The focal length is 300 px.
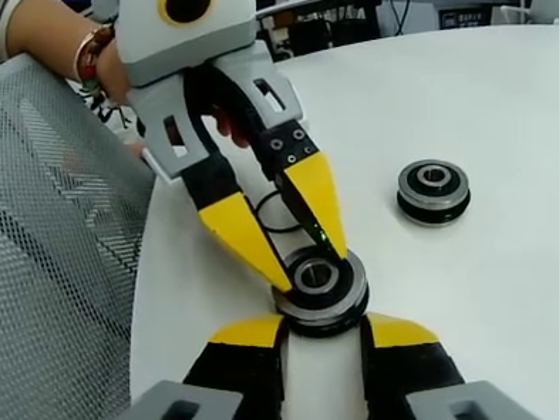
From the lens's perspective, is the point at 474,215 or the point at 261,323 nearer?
the point at 261,323

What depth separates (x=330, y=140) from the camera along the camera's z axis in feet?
0.824

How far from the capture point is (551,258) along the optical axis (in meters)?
0.107

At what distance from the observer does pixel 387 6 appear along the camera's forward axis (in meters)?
1.805

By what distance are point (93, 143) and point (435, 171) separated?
0.914 feet

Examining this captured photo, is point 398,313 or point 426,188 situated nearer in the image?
point 398,313

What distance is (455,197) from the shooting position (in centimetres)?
13.9

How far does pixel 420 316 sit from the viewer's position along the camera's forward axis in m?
0.117

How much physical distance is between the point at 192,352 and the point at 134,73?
14.1 centimetres

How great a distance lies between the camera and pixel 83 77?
0.185m

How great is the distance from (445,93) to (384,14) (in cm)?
220.5

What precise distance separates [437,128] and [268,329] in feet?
0.705

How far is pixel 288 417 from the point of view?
0.100m

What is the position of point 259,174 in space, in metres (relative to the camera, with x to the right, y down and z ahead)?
(-0.016, -0.028, 0.237)

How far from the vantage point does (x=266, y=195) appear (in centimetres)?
21.1

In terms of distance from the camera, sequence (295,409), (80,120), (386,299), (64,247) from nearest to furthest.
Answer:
(295,409) → (386,299) → (64,247) → (80,120)

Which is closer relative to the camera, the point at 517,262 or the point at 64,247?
the point at 517,262

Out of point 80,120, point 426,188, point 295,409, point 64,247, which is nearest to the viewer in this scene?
point 295,409

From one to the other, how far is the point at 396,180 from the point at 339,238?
88 millimetres

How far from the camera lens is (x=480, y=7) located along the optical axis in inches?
55.05

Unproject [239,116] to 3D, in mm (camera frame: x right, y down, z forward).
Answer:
(-22, -50, 157)

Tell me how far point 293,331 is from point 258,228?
4.9cm

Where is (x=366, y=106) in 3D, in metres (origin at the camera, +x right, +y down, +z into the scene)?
(0.089, -0.107, 0.288)
